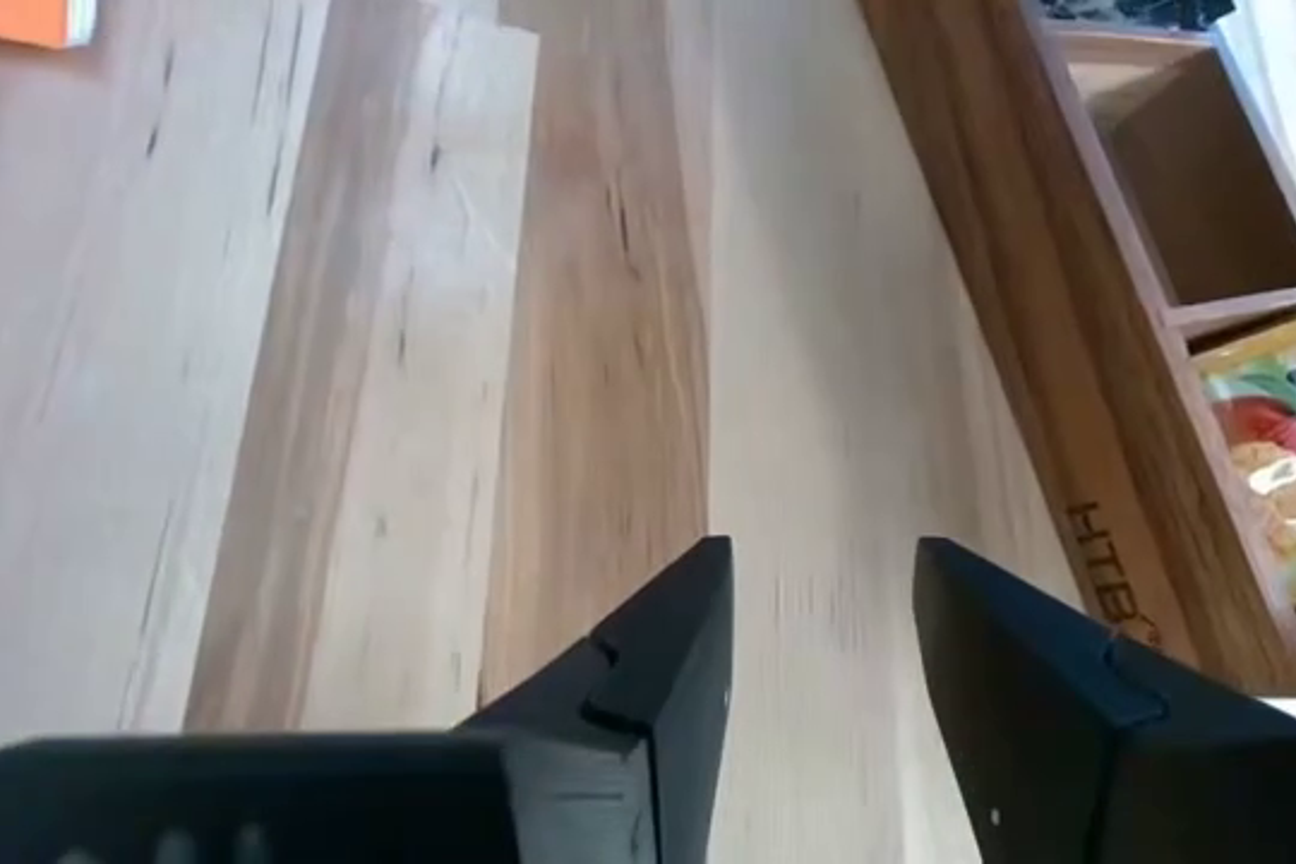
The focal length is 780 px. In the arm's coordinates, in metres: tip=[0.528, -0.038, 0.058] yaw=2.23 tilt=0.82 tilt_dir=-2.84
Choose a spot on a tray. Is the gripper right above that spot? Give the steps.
Tray: pixel (1110, 433)
Where the gripper would land: (714, 628)
Gap right in the picture ≈ 0.088 m
Gap up in the picture ≈ 0.046 m
Picture right, in the arm's axes = (cos(yaw), sin(yaw)) = (cos(2.23), sin(2.23)) = (-0.612, 0.790)
Picture up, in the arm's axes = (-sin(yaw), cos(yaw)) = (-0.790, -0.612)
Move = gap right · picture right + gap up · picture up = 0.088 · (-0.612, 0.790) + 0.046 · (-0.790, -0.612) = (-0.090, 0.041) m
New position = tip + move = (0.528, -0.038) + (-0.090, 0.041) = (0.438, 0.003) m
Distance to move = √((-0.090)² + 0.041²) = 0.099 m
Lined up (within 0.02 m)? 0.099 ≥ 0.02, so no
